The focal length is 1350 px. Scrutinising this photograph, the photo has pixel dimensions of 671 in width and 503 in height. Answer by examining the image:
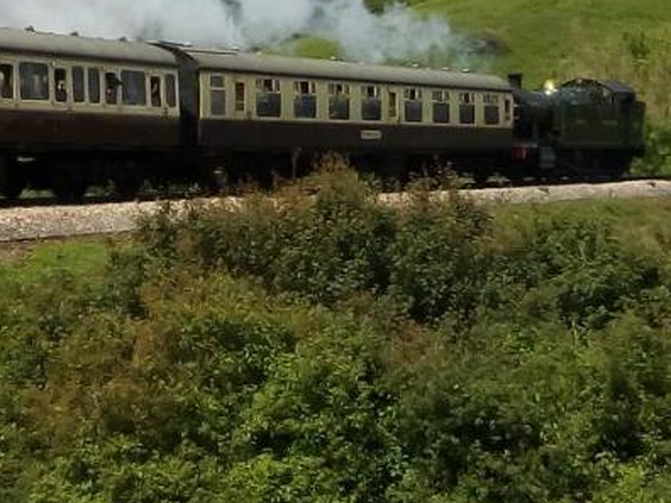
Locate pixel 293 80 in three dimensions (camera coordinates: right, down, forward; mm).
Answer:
(-916, -3805, 29726)

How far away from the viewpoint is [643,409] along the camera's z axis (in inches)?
554

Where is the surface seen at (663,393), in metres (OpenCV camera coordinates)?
(3.53, 1.52, 14.59)

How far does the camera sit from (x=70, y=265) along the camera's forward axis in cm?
1873

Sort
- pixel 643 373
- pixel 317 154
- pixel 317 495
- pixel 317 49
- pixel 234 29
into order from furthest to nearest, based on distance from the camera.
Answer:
1. pixel 317 49
2. pixel 234 29
3. pixel 317 154
4. pixel 643 373
5. pixel 317 495

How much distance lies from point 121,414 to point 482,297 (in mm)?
5664

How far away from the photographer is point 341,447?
42.7 feet

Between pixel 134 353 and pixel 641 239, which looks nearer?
pixel 134 353

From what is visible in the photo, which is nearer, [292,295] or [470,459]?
[470,459]

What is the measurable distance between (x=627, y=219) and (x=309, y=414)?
13.2m

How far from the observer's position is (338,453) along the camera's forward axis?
12.9 metres

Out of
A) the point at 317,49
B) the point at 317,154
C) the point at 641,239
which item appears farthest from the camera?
the point at 317,49

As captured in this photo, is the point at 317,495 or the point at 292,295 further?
the point at 292,295

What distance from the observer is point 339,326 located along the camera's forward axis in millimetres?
14854

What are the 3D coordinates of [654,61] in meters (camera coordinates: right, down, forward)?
(13.41, -7.97, 56.03)

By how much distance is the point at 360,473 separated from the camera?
13038 mm

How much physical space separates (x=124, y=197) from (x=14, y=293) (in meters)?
11.9

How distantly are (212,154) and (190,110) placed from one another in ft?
3.88

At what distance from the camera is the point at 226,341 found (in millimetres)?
14082

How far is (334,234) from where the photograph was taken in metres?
17.5

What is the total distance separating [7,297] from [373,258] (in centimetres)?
465

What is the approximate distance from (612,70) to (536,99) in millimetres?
19766

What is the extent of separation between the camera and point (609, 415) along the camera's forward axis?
13.9 metres
